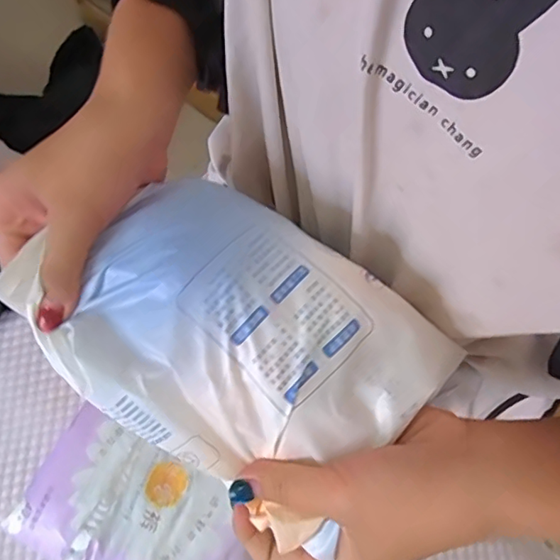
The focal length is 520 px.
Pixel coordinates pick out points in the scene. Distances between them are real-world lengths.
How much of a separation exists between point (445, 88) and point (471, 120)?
0.01 metres

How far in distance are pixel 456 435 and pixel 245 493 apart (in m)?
0.10

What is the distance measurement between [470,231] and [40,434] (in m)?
0.77

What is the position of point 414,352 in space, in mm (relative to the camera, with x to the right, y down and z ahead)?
(62, 33, 254)

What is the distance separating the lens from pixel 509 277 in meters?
0.22

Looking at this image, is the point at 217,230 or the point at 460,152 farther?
the point at 217,230

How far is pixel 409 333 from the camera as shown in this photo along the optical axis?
25.7 cm

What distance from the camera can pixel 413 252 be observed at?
26.6 centimetres

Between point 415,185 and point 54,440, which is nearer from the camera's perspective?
point 415,185

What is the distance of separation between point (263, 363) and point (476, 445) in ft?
0.32

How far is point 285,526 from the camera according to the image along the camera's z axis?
244mm

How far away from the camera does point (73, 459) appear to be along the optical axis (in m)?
0.69

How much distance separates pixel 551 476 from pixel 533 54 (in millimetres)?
166

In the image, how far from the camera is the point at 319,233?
1.013 feet

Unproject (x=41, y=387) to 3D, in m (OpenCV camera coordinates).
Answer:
(-0.381, 0.169, 0.811)

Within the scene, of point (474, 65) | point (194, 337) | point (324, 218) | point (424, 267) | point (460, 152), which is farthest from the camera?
point (324, 218)

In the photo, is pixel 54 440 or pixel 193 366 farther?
pixel 54 440

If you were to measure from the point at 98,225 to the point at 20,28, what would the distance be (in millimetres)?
1739

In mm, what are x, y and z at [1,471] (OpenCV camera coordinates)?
(-425, 290, 774)

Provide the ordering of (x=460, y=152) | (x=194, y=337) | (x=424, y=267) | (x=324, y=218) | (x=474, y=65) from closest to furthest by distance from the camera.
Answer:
(x=474, y=65) → (x=460, y=152) → (x=194, y=337) → (x=424, y=267) → (x=324, y=218)

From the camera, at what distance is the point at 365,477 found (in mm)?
236

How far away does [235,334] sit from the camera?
0.770 feet

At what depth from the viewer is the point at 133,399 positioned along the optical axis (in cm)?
23.7
